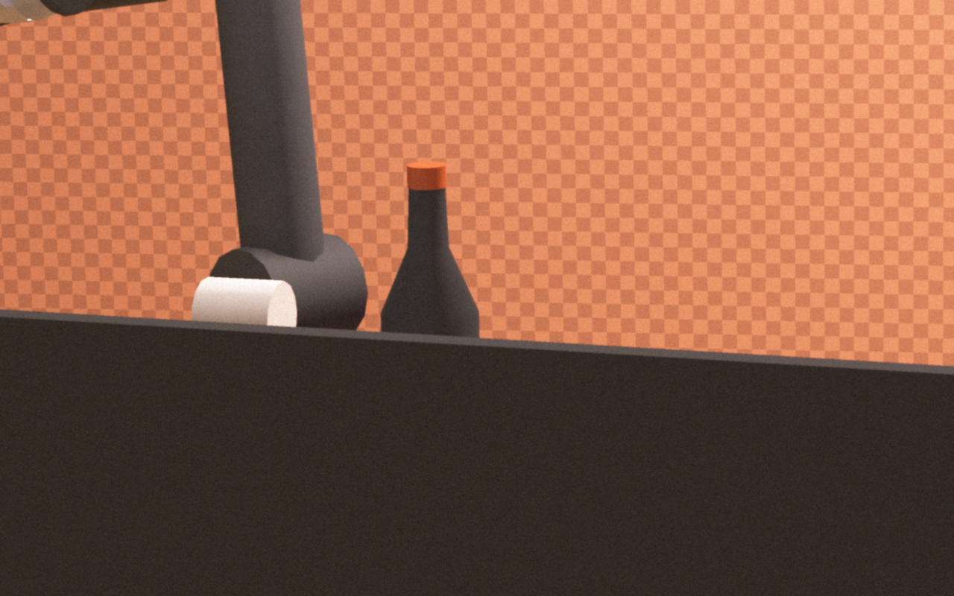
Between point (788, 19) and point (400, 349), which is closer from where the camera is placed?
point (400, 349)

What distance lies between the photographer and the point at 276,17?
3029 mm

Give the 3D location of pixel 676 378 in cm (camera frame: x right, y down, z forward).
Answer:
(10.8, 4.4, 211.1)

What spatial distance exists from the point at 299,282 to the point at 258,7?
21.5cm

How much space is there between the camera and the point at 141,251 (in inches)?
205.35

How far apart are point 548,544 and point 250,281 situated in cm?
64.0

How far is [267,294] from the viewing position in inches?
107.29

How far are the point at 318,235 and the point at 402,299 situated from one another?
0.416 feet

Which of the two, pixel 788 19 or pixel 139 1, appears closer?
pixel 139 1

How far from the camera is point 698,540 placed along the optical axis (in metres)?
2.12

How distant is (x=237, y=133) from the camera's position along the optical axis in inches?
120.00

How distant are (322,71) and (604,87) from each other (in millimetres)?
374

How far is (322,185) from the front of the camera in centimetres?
515.2

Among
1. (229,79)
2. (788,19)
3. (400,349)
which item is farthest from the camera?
(788,19)

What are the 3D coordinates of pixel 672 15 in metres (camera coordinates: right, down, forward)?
(0.251, -0.363, 5.021)

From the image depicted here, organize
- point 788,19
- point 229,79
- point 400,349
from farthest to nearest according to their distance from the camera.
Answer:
point 788,19, point 229,79, point 400,349

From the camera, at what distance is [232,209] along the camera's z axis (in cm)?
518.1

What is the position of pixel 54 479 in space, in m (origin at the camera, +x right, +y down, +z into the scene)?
(-0.244, 0.105, 2.263)

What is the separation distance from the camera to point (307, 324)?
120.05 inches

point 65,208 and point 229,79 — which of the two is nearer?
point 229,79

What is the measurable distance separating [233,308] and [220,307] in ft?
0.03

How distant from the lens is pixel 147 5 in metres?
5.15

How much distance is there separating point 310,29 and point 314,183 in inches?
81.53
